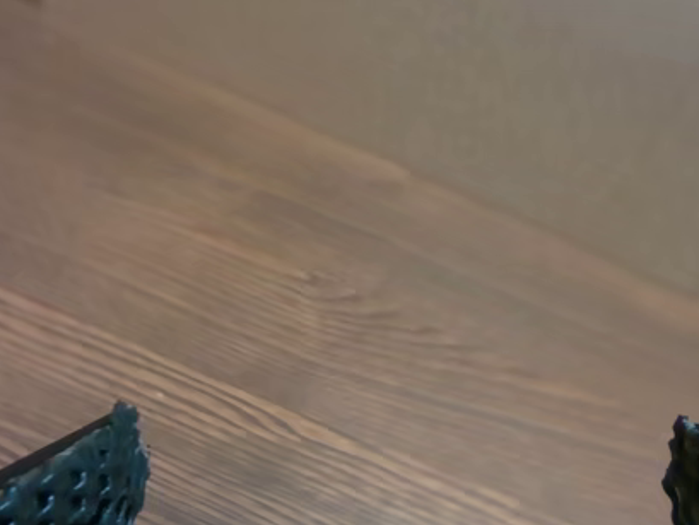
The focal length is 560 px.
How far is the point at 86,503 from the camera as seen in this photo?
0.282 ft

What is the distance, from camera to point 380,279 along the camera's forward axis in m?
0.44

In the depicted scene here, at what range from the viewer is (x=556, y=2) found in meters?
0.51

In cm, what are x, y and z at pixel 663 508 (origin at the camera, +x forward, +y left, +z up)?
(33.2, -19.8, -15.6)

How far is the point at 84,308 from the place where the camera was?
32.6 cm

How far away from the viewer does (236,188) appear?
0.48 m

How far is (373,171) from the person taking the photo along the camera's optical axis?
0.59 meters

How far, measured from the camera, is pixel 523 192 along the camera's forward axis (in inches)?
23.70

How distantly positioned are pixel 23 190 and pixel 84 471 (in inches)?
14.27

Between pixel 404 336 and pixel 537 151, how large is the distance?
0.30 meters

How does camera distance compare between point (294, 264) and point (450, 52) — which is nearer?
point (294, 264)

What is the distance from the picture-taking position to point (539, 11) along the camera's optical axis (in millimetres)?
513

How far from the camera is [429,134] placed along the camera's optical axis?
599 mm

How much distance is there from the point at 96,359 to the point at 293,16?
1.374ft

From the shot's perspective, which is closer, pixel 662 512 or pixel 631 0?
pixel 662 512

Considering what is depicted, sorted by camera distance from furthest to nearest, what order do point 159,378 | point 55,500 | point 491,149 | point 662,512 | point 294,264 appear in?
point 491,149, point 294,264, point 662,512, point 159,378, point 55,500

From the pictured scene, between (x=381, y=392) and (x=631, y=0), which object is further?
(x=631, y=0)

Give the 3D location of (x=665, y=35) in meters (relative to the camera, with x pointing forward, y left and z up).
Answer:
(0.493, -0.302, 0.218)

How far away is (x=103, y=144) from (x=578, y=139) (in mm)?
448

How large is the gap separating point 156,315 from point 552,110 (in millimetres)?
431

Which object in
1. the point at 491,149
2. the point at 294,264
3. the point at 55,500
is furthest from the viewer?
the point at 491,149

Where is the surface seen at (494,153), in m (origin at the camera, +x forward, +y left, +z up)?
(0.590, -0.159, 0.119)

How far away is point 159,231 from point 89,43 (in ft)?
1.09
